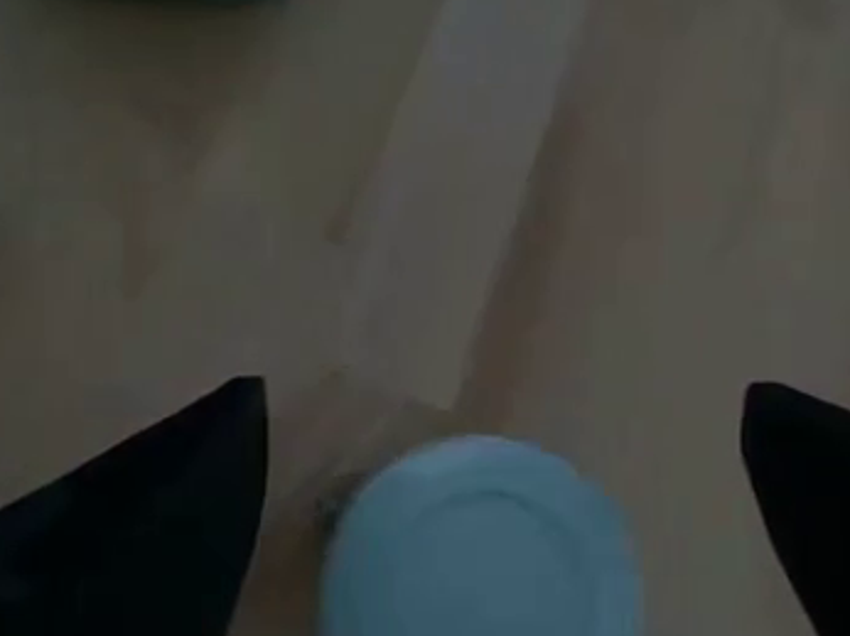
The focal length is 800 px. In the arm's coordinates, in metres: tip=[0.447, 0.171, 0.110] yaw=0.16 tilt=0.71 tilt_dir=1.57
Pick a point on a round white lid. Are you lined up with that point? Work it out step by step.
Round white lid: at (482, 612)
Spot straight below the gripper: (508, 418)
Offset right in the picture: about -0.004 m
Offset up in the picture: about -0.026 m
Picture right, in the arm's axes = (cos(yaw), sin(yaw)) = (cos(0.16), sin(0.16)) = (0.987, 0.159)
Picture up, in the arm's axes = (-sin(yaw), cos(yaw)) = (-0.159, 0.987)
Move = offset right * picture right + offset up * picture up = -0.004 * (0.987, 0.159) + (-0.026) * (-0.159, 0.987) = (0.000, -0.026) m
Goal = tip + move = (0.447, 0.171) + (0.000, -0.026) = (0.447, 0.145) m
Length of the move = sqrt(0.000^2 + (-0.026)^2) = 0.026 m
Lined up (within 0.02 m)? 0.026 >= 0.02, so no
